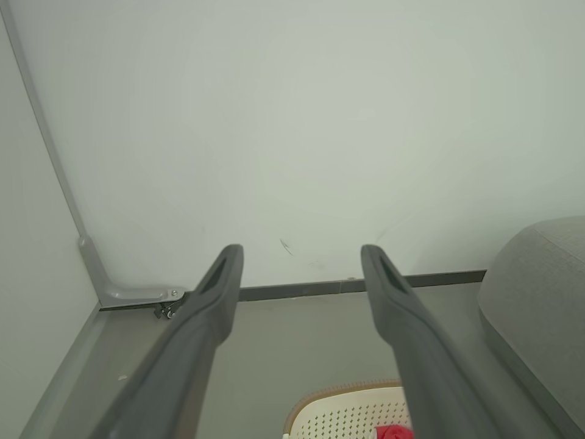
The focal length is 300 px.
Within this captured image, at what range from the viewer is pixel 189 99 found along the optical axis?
0.690 metres

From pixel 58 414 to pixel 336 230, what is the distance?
2.552 ft

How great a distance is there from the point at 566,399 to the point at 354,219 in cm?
58.5

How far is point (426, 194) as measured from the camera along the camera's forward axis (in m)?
0.819

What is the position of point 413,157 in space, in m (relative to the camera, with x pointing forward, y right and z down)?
(0.769, 0.319, -0.165)

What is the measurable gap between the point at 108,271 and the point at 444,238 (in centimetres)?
100.5

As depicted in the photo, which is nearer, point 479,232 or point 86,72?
point 86,72

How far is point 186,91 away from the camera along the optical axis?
0.683 meters

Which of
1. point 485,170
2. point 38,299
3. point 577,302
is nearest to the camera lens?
point 577,302

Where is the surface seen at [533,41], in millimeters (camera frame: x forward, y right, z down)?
(654, 566, -421)

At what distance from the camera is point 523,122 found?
2.425ft

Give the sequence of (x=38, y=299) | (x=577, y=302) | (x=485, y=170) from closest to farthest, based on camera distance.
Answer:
(x=577, y=302) < (x=38, y=299) < (x=485, y=170)

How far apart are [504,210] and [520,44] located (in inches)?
17.53

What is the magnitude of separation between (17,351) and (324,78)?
82.5 cm

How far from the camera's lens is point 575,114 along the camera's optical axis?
0.732 m

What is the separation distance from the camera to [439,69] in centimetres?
67.6

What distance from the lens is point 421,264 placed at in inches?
36.65

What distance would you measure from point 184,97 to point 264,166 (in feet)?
0.769

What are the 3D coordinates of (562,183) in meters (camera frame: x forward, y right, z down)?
(0.826, 0.814, -0.110)

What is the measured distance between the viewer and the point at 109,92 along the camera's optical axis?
67.7 centimetres

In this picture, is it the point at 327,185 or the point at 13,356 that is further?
the point at 327,185

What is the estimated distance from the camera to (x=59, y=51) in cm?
64.0
